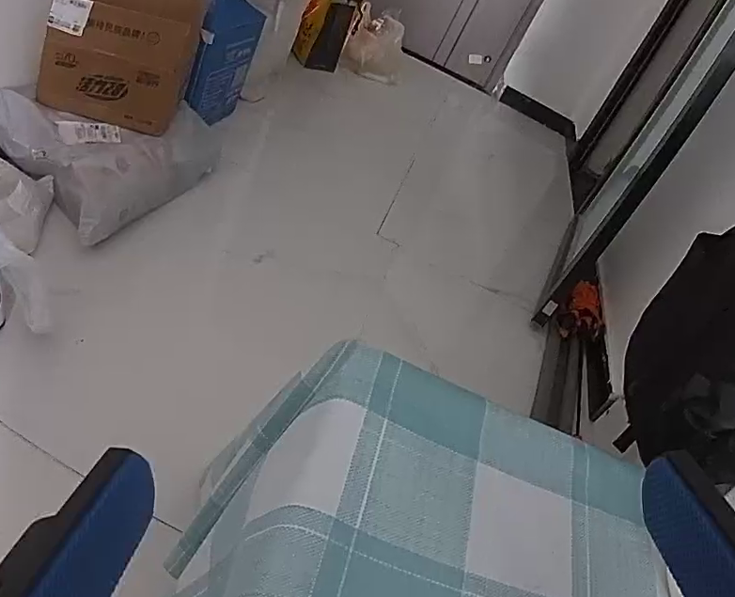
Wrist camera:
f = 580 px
Which sits further from the lens, the point at (99, 487) or the point at (322, 265)?
[A] the point at (99, 487) [B] the point at (322, 265)
-> [B]
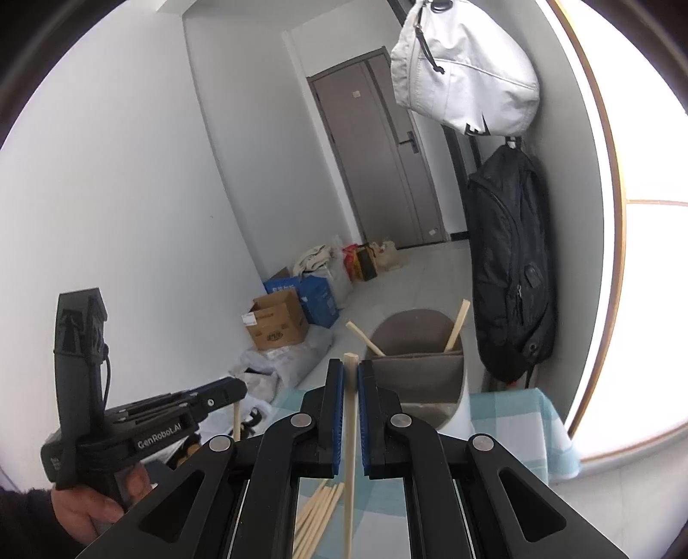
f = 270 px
Which sits further from the lens, the point at (319, 141) or the white utensil holder at (419, 365)?
[A] the white utensil holder at (419, 365) [B] the point at (319, 141)
-> [B]
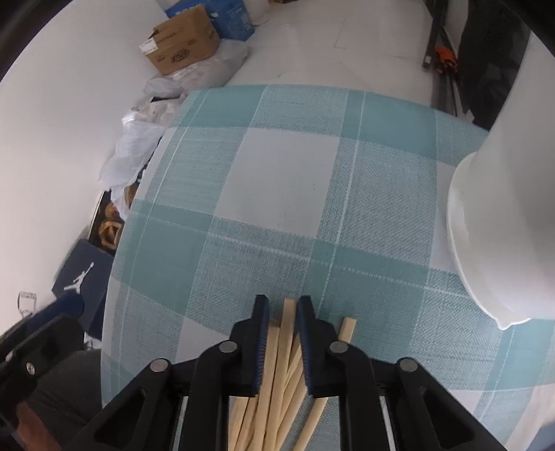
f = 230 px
Which sits further from the lens, the chopsticks at (278, 360) or the checked tablecloth at (285, 179)?
[A] the checked tablecloth [B] the chopsticks
-> [A]
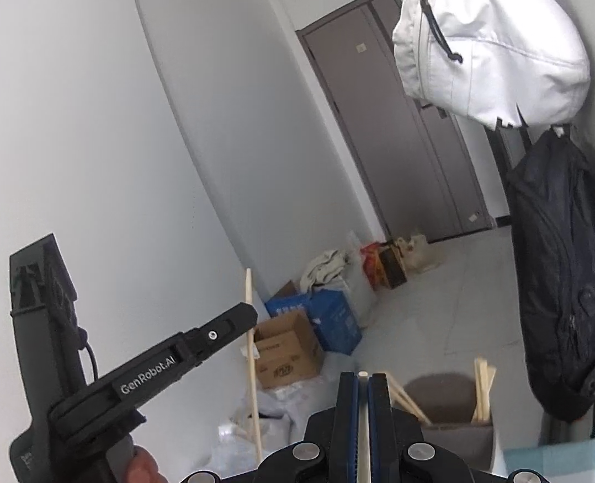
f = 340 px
Which sits further from the lens, the black backpack at (564, 286) or the holder at (456, 424)?
[A] the holder [B] the black backpack
-> [B]
